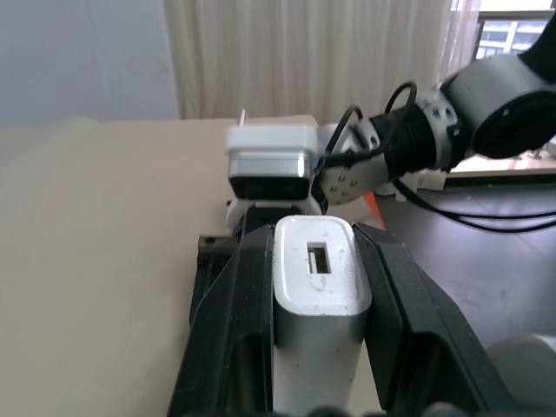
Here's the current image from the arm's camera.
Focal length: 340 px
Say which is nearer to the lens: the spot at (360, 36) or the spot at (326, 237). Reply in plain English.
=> The spot at (326, 237) is closest.
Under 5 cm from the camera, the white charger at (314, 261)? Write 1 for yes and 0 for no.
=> 0
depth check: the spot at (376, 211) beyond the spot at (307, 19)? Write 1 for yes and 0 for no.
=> 0
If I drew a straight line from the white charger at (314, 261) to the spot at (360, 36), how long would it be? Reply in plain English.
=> I'd say 146.1 cm.
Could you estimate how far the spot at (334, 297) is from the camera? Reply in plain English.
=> Roughly 7.7 cm from the viewpoint.
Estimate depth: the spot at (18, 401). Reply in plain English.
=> 18.4 cm, roughly.
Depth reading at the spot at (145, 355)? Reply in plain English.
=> 20.9 cm or so.
